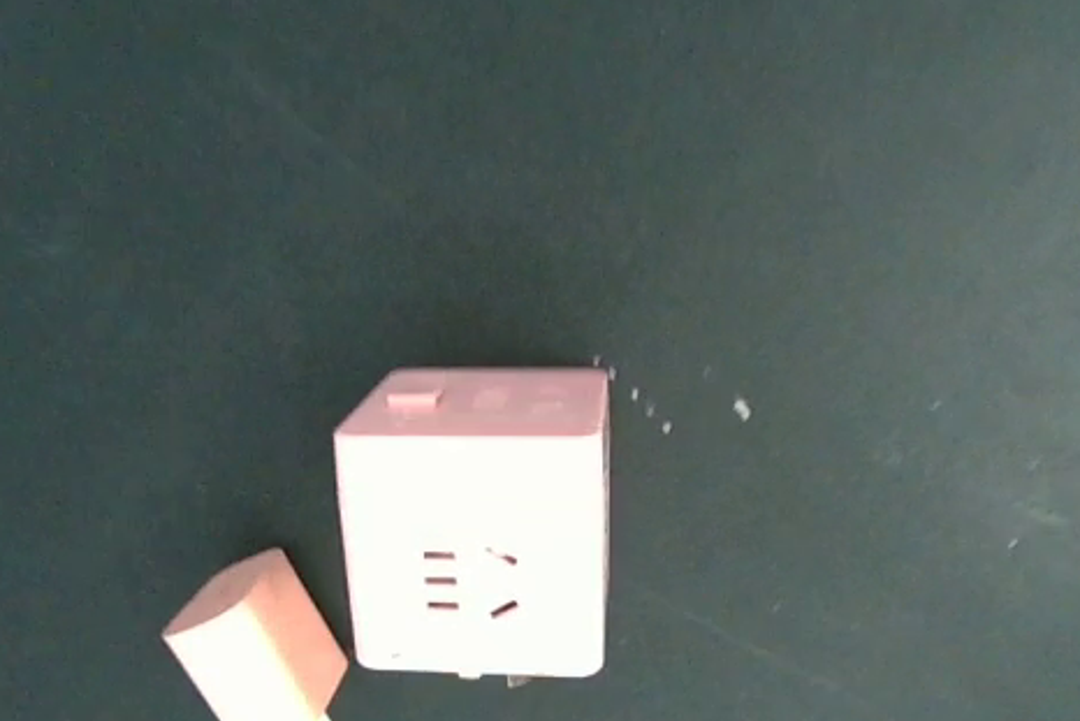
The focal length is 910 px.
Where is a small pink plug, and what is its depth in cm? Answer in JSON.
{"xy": [256, 650], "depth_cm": 24.0}
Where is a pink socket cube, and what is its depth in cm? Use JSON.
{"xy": [471, 525], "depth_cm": 20.0}
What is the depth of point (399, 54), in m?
0.22
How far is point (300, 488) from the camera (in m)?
0.27
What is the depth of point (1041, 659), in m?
0.26
